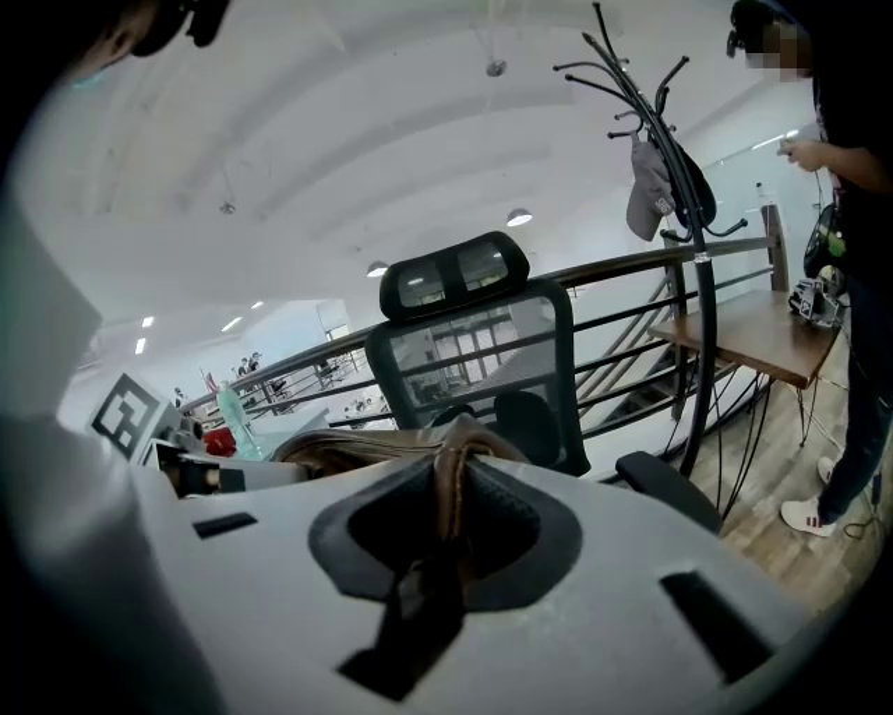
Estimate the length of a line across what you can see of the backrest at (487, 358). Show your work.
Actual span ≈ 48.8 cm
Edges: (374, 371), (572, 349)
Span in pixels = √((572 - 374)² + (371 - 349)²) = 199 px
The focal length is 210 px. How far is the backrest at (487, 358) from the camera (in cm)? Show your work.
Depth = focal length × actual span / span in pixels = 210 × 48.8 / 199 = 51.5 cm
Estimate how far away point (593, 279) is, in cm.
68.8
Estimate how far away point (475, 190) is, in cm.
338.4
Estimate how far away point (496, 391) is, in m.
0.482
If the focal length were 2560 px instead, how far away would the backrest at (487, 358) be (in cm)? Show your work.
Depth = focal length × actual span / span in pixels = 2560 × 48.8 / 199 = 627.8 cm
